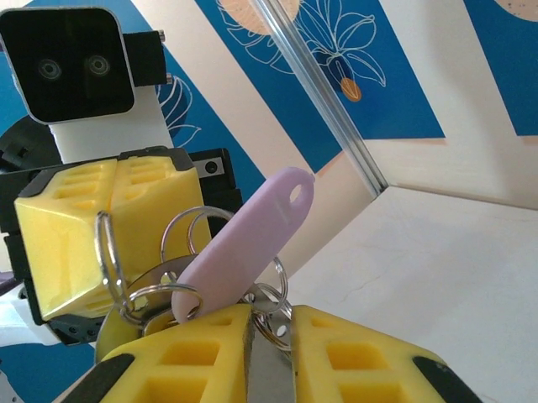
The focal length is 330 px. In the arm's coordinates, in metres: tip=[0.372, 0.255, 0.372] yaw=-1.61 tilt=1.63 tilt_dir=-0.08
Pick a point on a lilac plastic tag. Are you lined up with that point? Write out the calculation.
Lilac plastic tag: at (244, 248)
Where the gripper would land, going straight down: (272, 319)
Gap right in the picture ~ 0.007 m, after correcting for the viewing angle (in raw pixels, the point is left of the landing spot)
Gap up in the picture ~ -0.001 m
Picture right, in the arm's axes = (cos(yaw), sin(yaw)) = (cos(-1.61), sin(-1.61)) = (-0.039, -0.999)
Picture up, in the arm's axes = (-sin(yaw), cos(yaw)) = (0.999, -0.039)
Move = gap right * picture right + gap up * picture up = 0.007 * (-0.039, -0.999) + (-0.001) * (0.999, -0.039) = (-0.001, -0.007) m
New position = tip + move = (0.372, 0.255) + (-0.001, -0.007) = (0.371, 0.248) m
Length of the move = sqrt((-0.001)**2 + (-0.007)**2) = 0.007 m
Lined up (within 0.02 m)? 0.007 < 0.02, so yes
